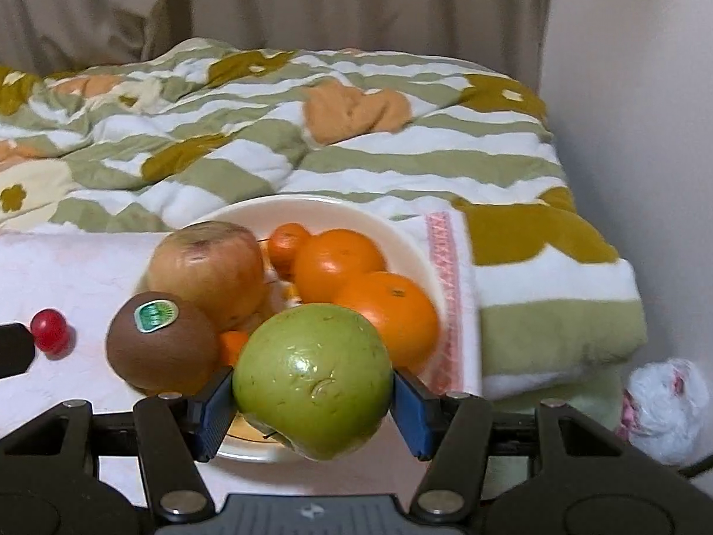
Is the red cherry tomato seen at (x=47, y=327) positioned on the right or on the left of the plate seen at (x=319, y=213), as seen in the image? Left
Is the 2 cm finger gap too small to fit the green fruit seen at (x=312, y=377)? Return a boolean. True
Which direction, right or left, gets the green fruit seen at (x=312, y=377) over to the red cherry tomato seen at (x=47, y=327)? Left
Does moving the red cherry tomato seen at (x=47, y=327) to where the green fruit seen at (x=312, y=377) is mean moving it farther from the camera or closer to the camera? Closer
To end up at the green fruit seen at (x=312, y=377), does the plate seen at (x=319, y=213) have to move farther from the camera or closer to it? Closer
